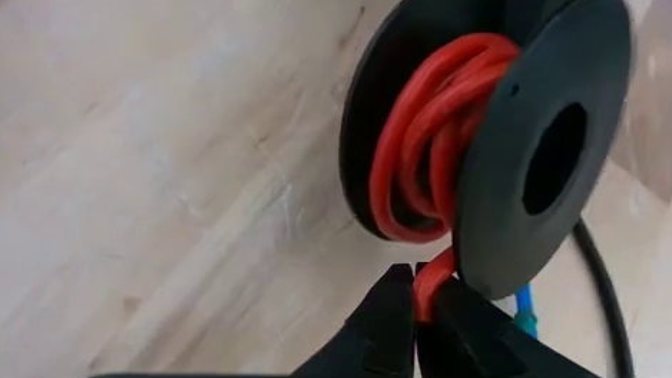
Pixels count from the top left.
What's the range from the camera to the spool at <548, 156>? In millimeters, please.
Approximately 109 millimeters
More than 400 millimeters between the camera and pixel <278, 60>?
No
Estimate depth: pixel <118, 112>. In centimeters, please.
Approximately 13.8 centimeters
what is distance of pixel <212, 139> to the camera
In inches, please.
Approximately 5.6 inches
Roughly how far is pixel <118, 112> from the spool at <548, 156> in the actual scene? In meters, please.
Approximately 0.118 meters
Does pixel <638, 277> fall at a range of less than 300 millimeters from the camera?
Yes
